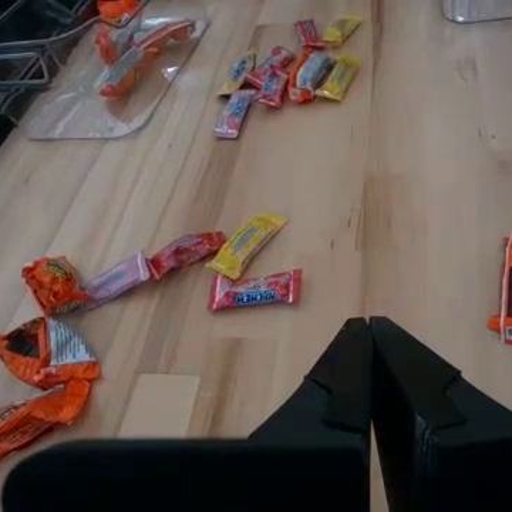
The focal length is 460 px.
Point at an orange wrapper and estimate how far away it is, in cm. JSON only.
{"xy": [4, 431], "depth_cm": 25.9}
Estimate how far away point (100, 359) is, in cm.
29.8
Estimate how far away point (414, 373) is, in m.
0.076
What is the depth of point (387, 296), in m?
0.286
